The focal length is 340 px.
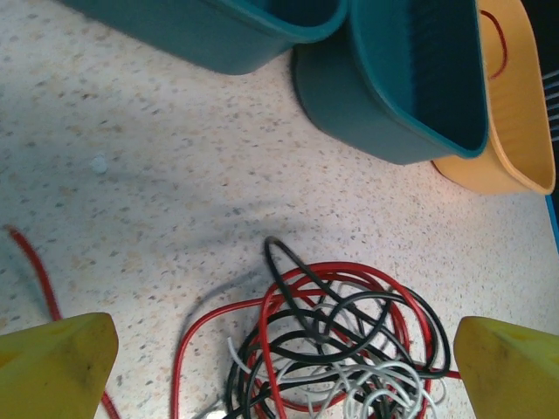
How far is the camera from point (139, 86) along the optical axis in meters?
0.17

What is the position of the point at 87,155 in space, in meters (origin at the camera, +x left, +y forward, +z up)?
(0.085, 0.150, 0.024)

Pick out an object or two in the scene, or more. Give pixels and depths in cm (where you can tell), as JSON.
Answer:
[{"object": "orange tray", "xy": [515, 131], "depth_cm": 39.7}, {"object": "cables", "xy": [336, 349]}, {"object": "teal trays", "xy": [218, 39], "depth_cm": 15.5}]

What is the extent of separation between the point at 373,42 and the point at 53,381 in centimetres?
32.5

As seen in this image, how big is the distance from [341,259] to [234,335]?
3.70 inches

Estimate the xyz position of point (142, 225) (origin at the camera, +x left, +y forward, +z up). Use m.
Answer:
(0.064, 0.160, -0.008)

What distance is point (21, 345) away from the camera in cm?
7.2

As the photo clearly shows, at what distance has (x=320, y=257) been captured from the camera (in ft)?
0.74

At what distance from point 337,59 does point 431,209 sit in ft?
0.62

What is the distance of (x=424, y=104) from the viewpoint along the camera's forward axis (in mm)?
309

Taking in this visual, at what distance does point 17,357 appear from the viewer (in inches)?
2.70

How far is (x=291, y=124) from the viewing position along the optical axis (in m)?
0.23

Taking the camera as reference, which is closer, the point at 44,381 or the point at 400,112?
the point at 44,381

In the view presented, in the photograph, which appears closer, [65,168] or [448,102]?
[65,168]

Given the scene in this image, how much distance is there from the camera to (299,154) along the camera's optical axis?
9.00 inches

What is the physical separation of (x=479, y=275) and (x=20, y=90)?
1.335 feet

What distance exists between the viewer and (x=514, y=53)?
1.364 feet

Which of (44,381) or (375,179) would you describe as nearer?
(44,381)
